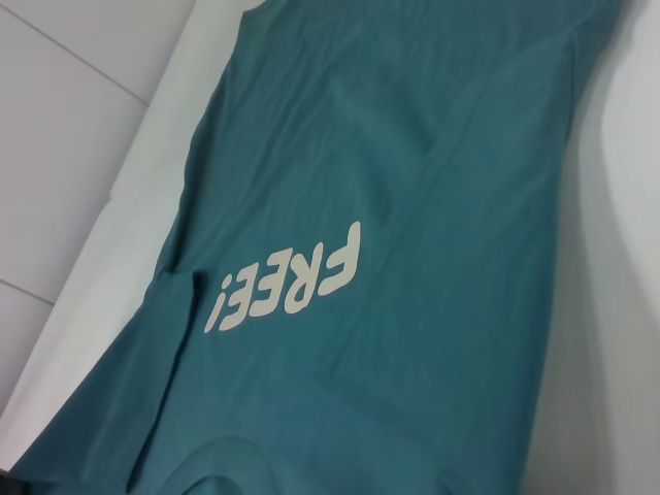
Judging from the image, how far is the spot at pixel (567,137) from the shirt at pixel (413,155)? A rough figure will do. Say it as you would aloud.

Ten centimetres

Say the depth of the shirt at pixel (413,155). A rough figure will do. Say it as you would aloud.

Thirty-eight centimetres

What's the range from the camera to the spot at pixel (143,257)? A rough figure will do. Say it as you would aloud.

Seventy-three centimetres

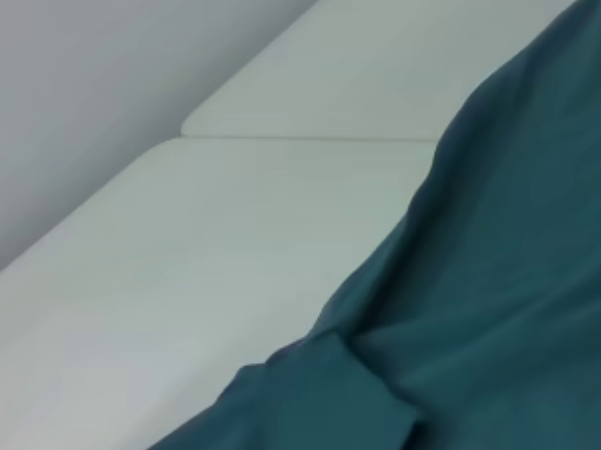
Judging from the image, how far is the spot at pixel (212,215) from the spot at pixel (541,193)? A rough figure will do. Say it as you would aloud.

Twenty-six centimetres

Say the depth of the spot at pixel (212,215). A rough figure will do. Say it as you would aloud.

Seventy-four centimetres

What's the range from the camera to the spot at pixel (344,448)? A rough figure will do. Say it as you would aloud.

Forty-six centimetres

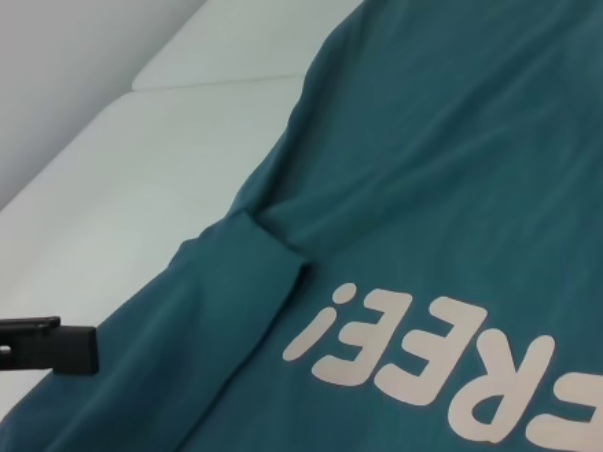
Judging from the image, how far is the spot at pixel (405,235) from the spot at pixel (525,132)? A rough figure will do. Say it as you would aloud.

Eight centimetres

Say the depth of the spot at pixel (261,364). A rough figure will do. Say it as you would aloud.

Forty-two centimetres

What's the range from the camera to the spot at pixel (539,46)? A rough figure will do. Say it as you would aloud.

Forty-eight centimetres

